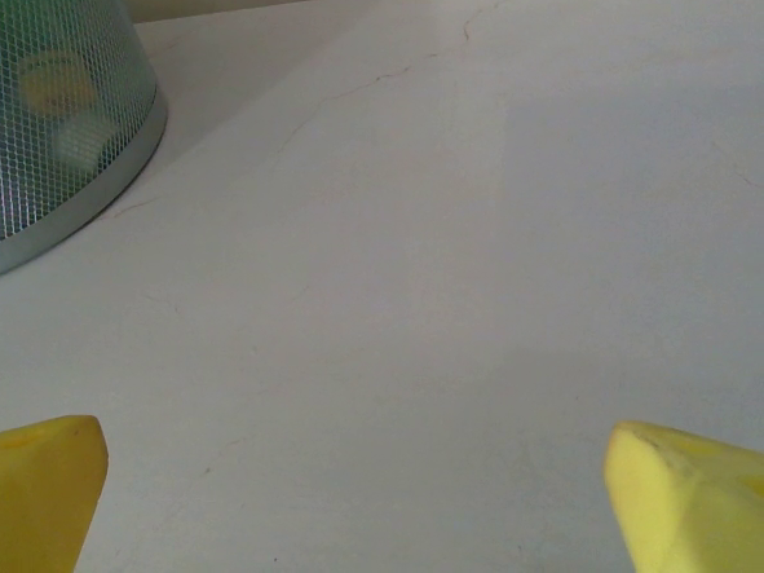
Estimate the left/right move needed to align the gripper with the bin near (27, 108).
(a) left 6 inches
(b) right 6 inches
a

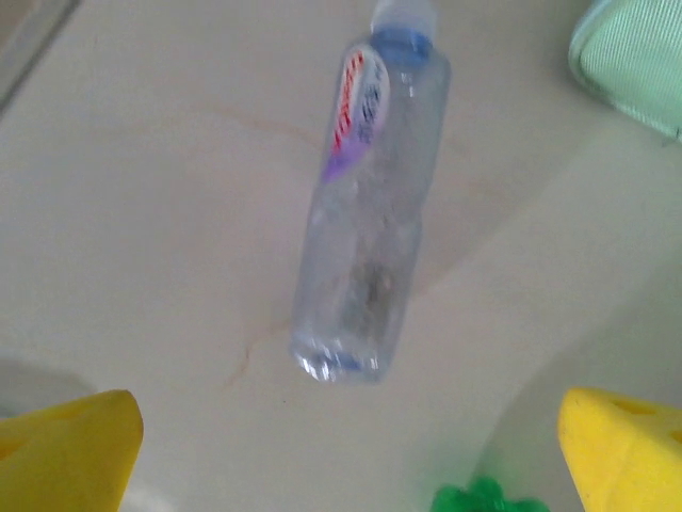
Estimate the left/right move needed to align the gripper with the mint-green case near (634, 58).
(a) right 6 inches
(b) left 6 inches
a

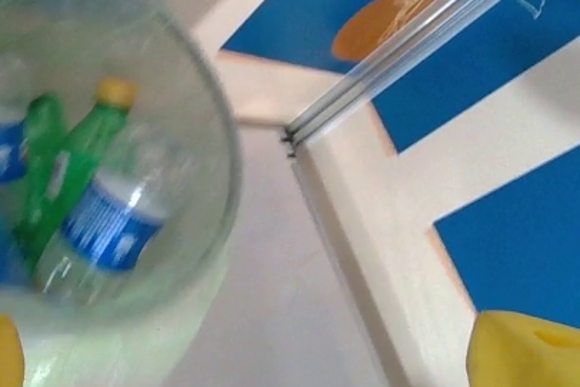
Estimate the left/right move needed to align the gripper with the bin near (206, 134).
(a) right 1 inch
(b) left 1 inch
b

